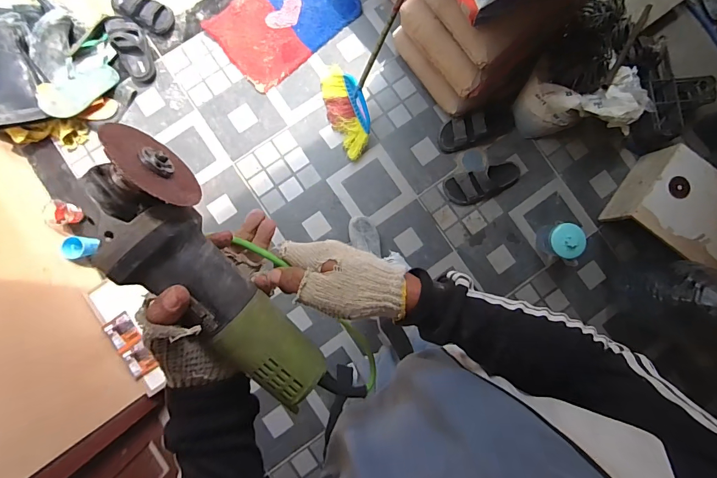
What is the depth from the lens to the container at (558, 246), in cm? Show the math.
Opposite edges: (535, 243), (587, 243)
Real size across the line of sight ≈ 18.6 cm
Size in pixels = 587 − 535 = 52 px
Focal length ≈ 380 px
Distance = focal length × real size ÷ size in pixels = 380 × 18.6 ÷ 52 = 135.9 cm
